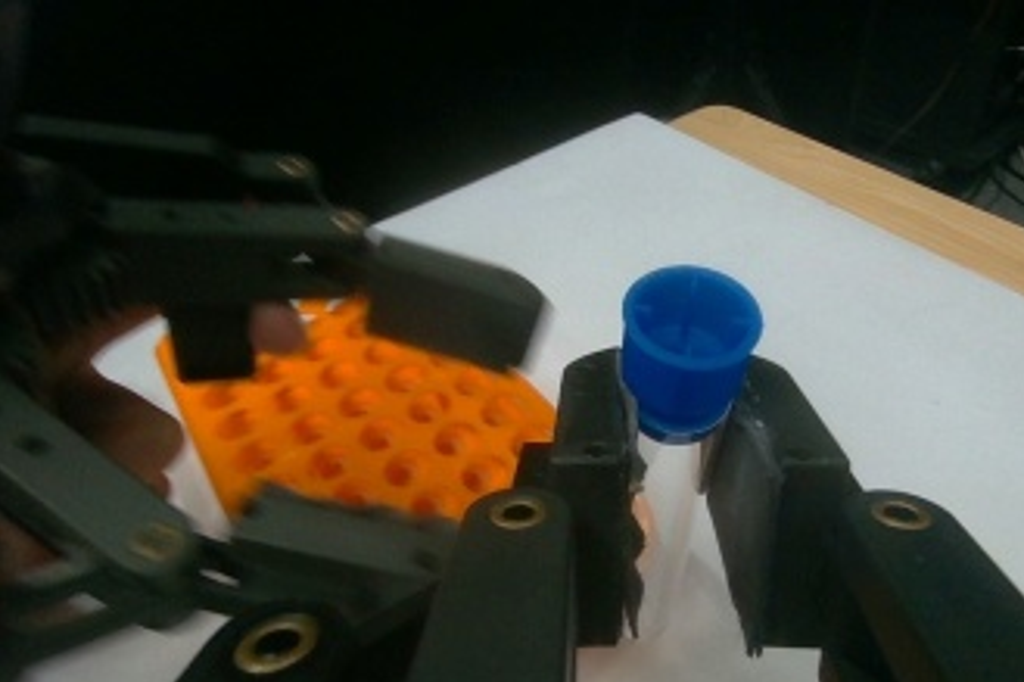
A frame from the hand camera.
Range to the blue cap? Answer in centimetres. 7.4 centimeters
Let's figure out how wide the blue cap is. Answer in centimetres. 1.3 centimeters
